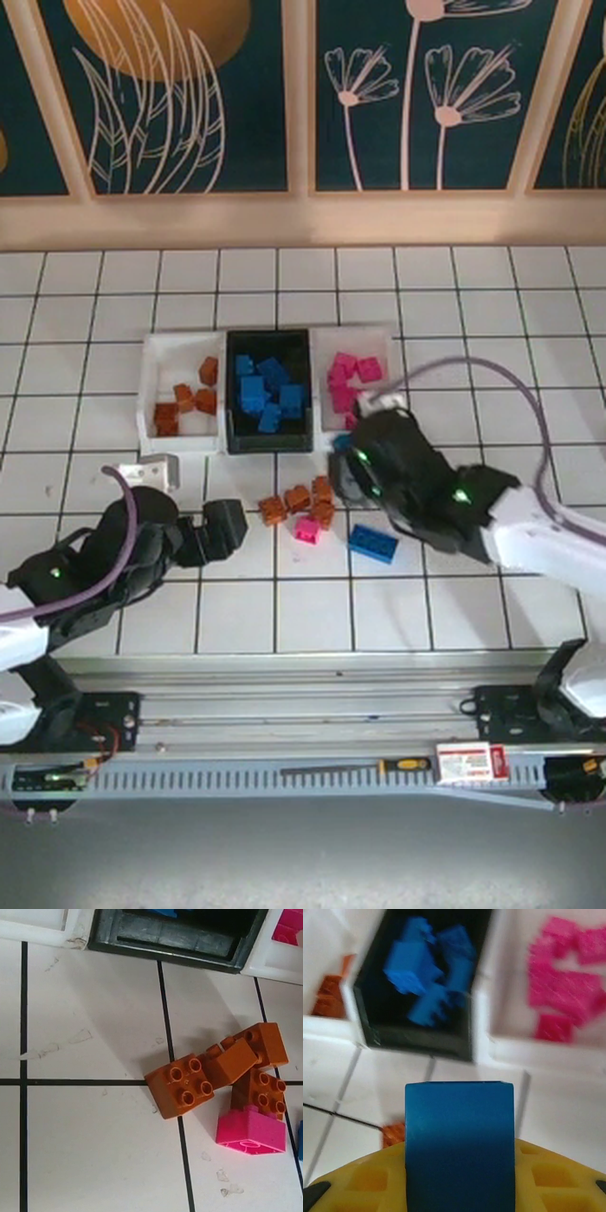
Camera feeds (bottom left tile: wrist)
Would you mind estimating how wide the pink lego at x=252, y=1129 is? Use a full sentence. The breadth of the pink lego at x=252, y=1129 is about 4.4 centimeters.
